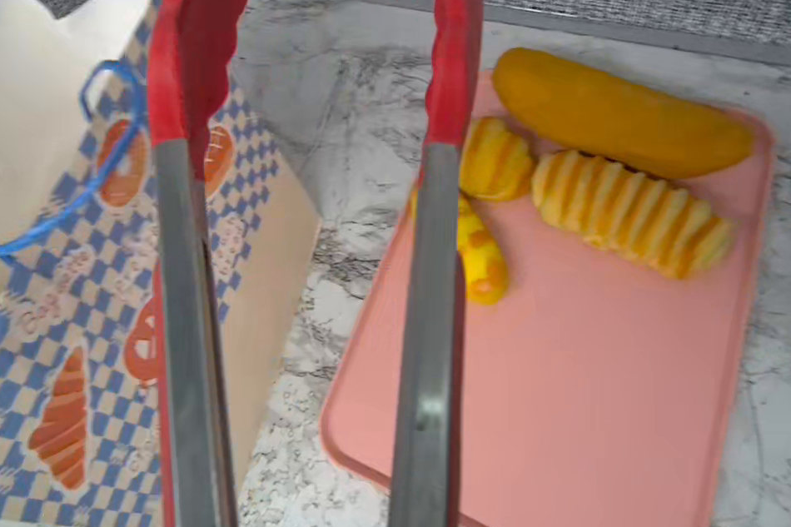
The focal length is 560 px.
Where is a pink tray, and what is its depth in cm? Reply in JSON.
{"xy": [594, 387], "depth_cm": 41.8}
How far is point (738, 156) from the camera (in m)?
0.424
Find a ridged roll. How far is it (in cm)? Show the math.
Pixel: (631, 216)
Opposite edges: (612, 253), (645, 173)
Size in pixels = sqrt((645 - 612)**2 + (253 - 173)**2) = 87 px
Real size ~ 6.4 cm
Depth = focal length * real size / size in pixels = 560 * 6.4 / 87 = 41.2 cm
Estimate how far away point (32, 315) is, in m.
0.266
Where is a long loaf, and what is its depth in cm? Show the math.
Pixel: (619, 125)
Opposite edges: (608, 157), (632, 82)
Size in pixels = sqrt((632 - 608)**2 + (157 - 82)**2) = 79 px
Real size ~ 6.1 cm
Depth = focal length * real size / size in pixels = 560 * 6.1 / 79 = 43.2 cm
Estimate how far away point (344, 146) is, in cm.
58.5
